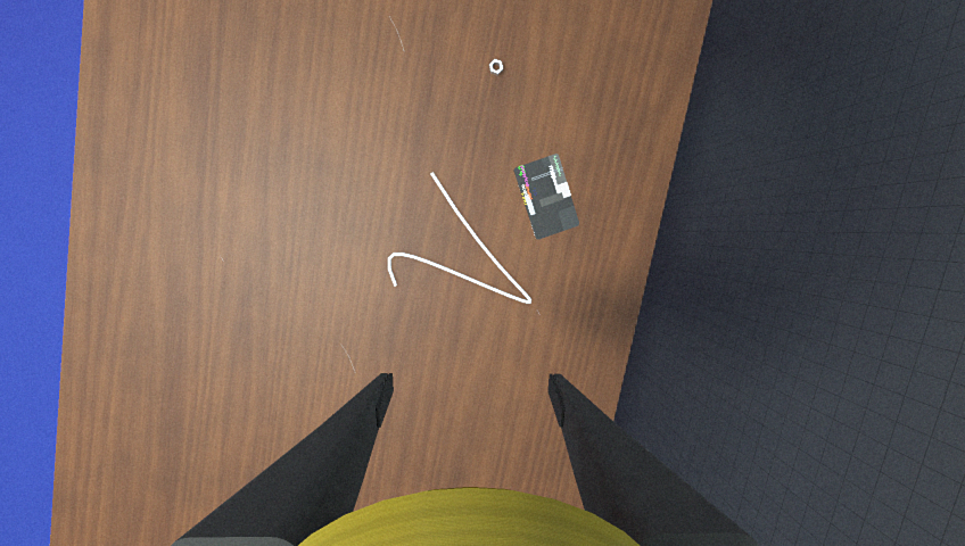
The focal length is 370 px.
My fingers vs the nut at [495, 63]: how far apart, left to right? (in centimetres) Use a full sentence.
The arm's lateral step to align the jaws with the nut at [495, 63] is 2.6 centimetres right.

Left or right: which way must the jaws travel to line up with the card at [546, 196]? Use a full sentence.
With the gripper as reference, the card at [546, 196] sits to the right.

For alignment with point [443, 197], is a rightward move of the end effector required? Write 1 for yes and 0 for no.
0

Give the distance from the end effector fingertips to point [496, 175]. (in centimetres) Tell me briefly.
Point [496, 175] lies roughly 30.7 centimetres from the fingertips.

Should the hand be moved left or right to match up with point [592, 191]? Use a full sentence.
From the hand's current position, point [592, 191] is to the right.

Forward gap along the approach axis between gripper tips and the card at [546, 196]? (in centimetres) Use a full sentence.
Depth-wise, along the approach, the card at [546, 196] lies in front of the fingers by 29.4 centimetres.

